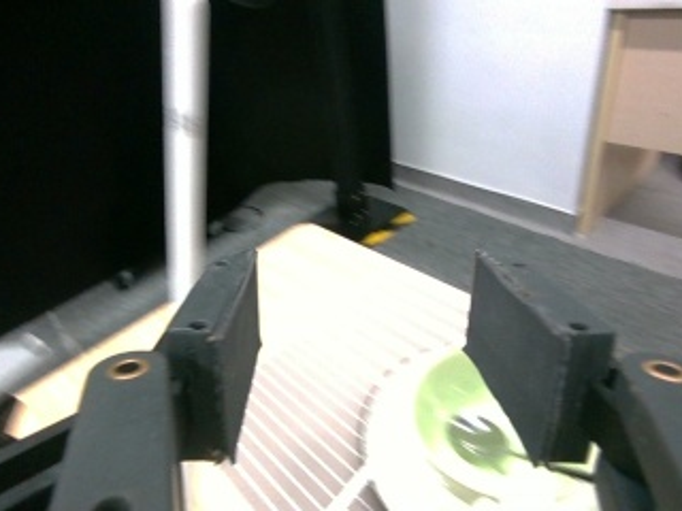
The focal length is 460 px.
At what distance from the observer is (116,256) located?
1472mm

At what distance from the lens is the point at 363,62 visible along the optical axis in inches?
57.73

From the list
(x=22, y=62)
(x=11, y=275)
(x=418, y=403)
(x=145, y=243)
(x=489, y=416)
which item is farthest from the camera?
(x=145, y=243)

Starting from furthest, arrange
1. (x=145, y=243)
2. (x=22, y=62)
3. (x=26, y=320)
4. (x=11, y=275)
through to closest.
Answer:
(x=145, y=243), (x=26, y=320), (x=11, y=275), (x=22, y=62)

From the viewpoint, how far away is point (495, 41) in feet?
4.619

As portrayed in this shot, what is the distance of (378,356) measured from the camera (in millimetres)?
463

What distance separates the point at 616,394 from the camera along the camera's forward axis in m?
0.067

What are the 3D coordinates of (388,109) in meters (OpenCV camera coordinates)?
(0.160, -0.494, 1.570)

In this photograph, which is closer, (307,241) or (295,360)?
(295,360)

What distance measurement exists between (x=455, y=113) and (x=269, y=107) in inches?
25.79

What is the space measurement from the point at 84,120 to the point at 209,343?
55.19 inches

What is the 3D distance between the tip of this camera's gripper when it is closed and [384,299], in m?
0.421

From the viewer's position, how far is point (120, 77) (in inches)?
49.21

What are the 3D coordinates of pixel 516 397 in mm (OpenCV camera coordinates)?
(32, 26, 85)

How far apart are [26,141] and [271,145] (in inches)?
30.78

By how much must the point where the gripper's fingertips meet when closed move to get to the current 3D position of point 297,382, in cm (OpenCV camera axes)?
(-4.8, 11.5, 33.8)

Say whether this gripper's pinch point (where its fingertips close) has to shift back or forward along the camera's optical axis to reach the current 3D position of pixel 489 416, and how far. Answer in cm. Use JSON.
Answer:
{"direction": "forward", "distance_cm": 25.4}

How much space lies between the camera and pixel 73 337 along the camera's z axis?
1.400 m

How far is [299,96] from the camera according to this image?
1.658 m

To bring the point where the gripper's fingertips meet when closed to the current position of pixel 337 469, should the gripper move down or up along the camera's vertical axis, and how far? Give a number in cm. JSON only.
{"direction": "down", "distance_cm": 16.5}

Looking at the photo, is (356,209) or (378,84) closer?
(378,84)

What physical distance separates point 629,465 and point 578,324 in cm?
2.0

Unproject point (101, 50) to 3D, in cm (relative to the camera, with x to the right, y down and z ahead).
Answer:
(-63.2, -54.2, 118.7)

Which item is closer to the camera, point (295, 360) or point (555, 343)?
point (555, 343)

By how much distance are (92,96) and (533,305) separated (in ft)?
4.634

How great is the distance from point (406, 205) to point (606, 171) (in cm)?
68.1

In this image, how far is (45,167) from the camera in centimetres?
121.5
